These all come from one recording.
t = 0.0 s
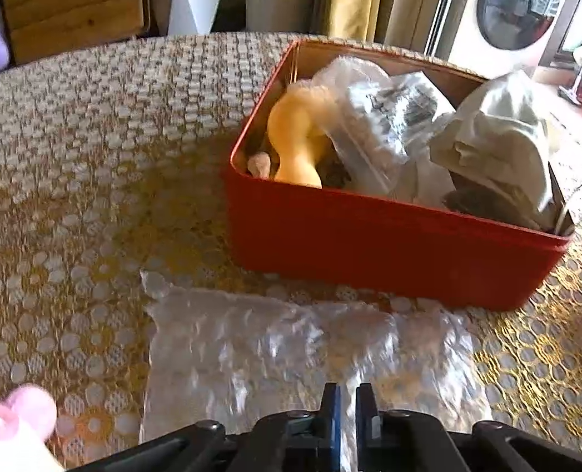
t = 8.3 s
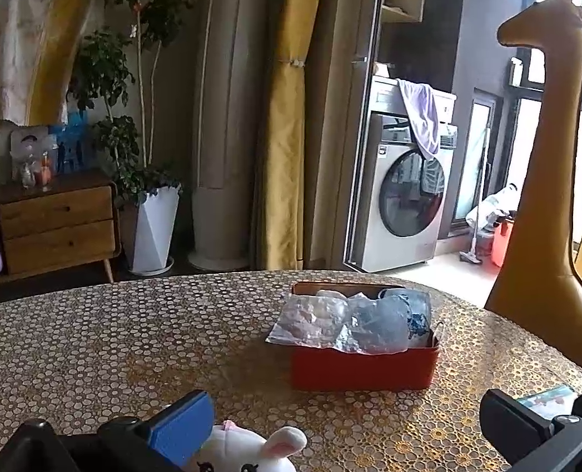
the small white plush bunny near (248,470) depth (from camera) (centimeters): 27.0
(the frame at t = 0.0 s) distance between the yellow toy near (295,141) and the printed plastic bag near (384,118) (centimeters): 5.1
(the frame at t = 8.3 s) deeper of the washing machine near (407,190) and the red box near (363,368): washing machine
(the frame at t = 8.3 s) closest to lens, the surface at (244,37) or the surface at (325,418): surface at (325,418)
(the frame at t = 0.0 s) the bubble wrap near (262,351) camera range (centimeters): 18.7
